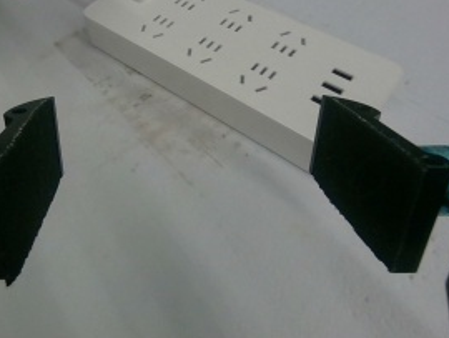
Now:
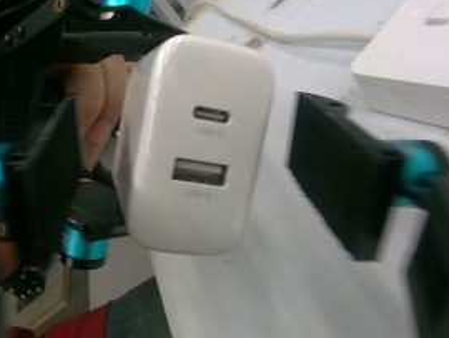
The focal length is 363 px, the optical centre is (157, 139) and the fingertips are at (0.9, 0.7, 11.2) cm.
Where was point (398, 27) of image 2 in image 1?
out of view
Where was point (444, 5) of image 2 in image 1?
out of view
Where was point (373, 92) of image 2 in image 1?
[95, 33]
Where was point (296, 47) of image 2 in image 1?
out of view
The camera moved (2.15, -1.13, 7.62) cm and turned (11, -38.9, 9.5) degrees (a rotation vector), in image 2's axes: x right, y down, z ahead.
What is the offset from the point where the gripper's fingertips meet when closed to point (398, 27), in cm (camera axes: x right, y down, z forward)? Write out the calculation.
Match in image 1: out of view, so can't triangulate
Depth by eye ≈ 19.0 cm
Right of the camera ≈ 12.8 cm
Down from the camera ≈ -5.9 cm
From the fingertips = (right, down, depth) − fingertips = (12.8, -5.9, 19.0) − (0.9, 0.7, 11.2) = (11.9, -6.6, 7.8) cm
Between the fingers? no
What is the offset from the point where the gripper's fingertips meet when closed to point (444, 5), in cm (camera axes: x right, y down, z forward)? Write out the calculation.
Match in image 1: out of view, so can't triangulate
Depth by eye ≈ 17.6 cm
Right of the camera ≈ 14.1 cm
Down from the camera ≈ -6.6 cm
From the fingertips = (right, down, depth) − fingertips = (14.1, -6.6, 17.6) − (0.9, 0.7, 11.2) = (13.2, -7.3, 6.4) cm
Between the fingers? no
